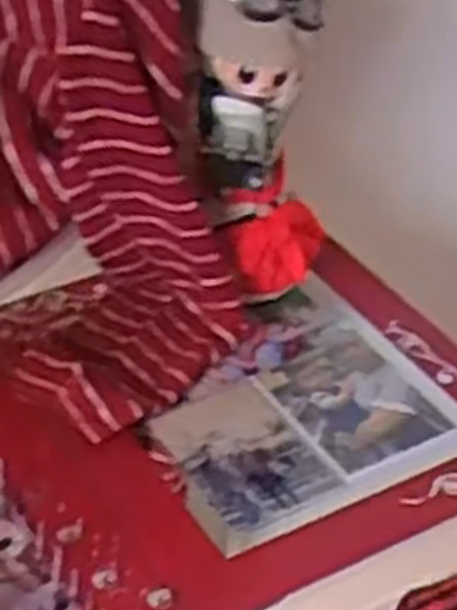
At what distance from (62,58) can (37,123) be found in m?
0.053

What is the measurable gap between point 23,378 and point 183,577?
204 millimetres

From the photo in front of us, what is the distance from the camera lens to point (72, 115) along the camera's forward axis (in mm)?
742

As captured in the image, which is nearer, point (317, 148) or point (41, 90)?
point (41, 90)

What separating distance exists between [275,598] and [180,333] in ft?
0.794

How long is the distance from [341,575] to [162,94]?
326mm

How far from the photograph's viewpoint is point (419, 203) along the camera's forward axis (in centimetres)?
137.7

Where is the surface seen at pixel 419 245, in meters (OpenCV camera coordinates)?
(0.240, -0.073, 1.430)

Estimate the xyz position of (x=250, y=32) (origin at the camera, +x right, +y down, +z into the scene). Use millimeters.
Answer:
(14, -167, 727)

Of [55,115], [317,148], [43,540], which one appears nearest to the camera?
[43,540]

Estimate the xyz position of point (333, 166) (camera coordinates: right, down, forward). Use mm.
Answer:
(111, -145, 1216)

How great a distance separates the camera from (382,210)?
52.70 inches

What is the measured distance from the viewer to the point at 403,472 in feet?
2.390

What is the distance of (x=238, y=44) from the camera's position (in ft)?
2.414

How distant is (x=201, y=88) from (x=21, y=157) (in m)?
0.128

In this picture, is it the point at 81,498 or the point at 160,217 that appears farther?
the point at 160,217

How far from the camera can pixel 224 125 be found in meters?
0.778

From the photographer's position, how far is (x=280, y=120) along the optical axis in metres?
0.781

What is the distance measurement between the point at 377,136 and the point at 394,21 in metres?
0.145

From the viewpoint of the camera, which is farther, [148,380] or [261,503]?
[148,380]

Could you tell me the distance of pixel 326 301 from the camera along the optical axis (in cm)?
86.0

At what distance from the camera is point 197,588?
65.1 centimetres

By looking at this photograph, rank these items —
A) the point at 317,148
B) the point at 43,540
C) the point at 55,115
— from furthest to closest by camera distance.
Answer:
the point at 317,148 > the point at 55,115 > the point at 43,540
